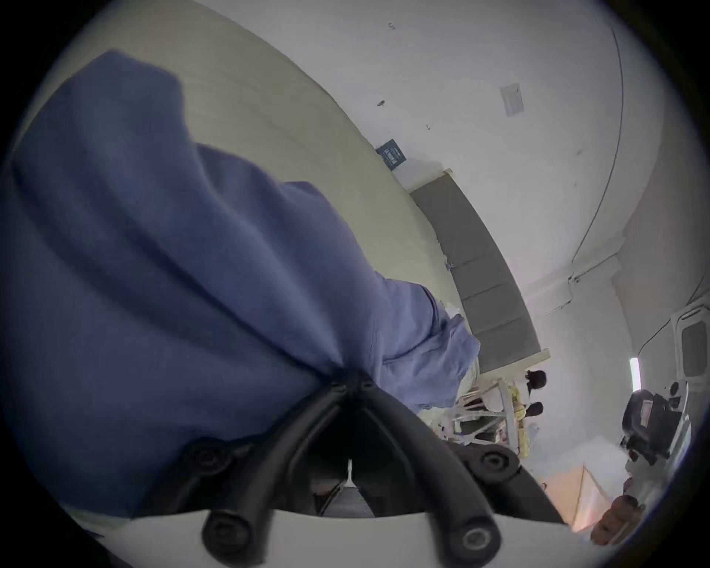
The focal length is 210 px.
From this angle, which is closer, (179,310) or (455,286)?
(179,310)

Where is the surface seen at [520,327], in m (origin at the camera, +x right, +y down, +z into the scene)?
(0.668, 0.173, 0.671)

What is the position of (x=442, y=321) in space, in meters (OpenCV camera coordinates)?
(0.093, 0.040, 0.209)

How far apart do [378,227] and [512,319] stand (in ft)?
2.424

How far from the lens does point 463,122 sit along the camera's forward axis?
87.7cm

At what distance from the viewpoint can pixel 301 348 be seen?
97mm

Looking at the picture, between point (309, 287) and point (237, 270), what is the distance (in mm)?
39

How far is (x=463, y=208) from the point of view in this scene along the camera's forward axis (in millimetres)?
993

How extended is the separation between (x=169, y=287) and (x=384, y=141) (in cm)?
125.2

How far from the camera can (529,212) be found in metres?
1.591

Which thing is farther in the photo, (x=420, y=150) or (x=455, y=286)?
(x=420, y=150)

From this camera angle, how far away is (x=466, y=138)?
3.196ft

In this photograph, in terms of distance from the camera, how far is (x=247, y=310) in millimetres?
85

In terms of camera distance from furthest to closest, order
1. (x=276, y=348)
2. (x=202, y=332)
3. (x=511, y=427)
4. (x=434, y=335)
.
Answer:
(x=511, y=427)
(x=434, y=335)
(x=276, y=348)
(x=202, y=332)

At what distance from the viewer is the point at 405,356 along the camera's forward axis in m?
0.165

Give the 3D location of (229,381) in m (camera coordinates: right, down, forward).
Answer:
(-0.053, 0.041, 0.072)

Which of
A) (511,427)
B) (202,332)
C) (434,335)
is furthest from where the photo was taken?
(511,427)

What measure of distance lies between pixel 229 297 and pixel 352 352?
0.070 metres

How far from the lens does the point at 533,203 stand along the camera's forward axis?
58.32 inches

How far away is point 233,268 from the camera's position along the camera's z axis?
0.082 metres

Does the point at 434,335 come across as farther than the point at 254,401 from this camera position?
Yes

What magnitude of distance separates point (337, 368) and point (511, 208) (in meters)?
2.208

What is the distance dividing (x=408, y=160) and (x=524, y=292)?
14.275ft
